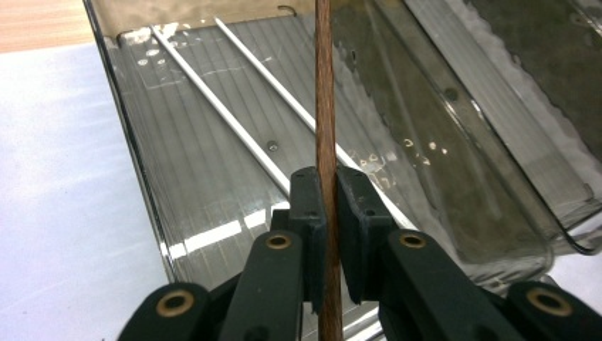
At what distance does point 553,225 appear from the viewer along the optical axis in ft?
0.482

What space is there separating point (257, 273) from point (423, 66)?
0.162m

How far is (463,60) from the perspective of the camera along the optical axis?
296 millimetres

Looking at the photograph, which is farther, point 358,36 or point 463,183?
point 358,36

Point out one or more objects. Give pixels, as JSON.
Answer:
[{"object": "brown chopstick", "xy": [325, 107]}]

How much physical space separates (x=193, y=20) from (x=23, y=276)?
0.670 feet

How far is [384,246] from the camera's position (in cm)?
7.2

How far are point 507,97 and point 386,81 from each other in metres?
0.160

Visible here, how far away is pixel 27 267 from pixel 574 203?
0.382 m

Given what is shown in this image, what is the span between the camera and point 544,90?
285 millimetres

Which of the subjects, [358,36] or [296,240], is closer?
[296,240]

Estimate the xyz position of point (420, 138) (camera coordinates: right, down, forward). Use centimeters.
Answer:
(7.6, -2.1, 19.6)

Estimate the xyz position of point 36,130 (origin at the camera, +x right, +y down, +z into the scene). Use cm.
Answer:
(-16.5, -2.6, 19.1)

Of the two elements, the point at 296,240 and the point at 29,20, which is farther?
the point at 29,20

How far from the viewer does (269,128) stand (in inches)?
8.75

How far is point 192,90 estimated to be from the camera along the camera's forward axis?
0.223 meters

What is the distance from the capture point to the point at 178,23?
0.796ft

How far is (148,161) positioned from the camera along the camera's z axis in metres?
0.194
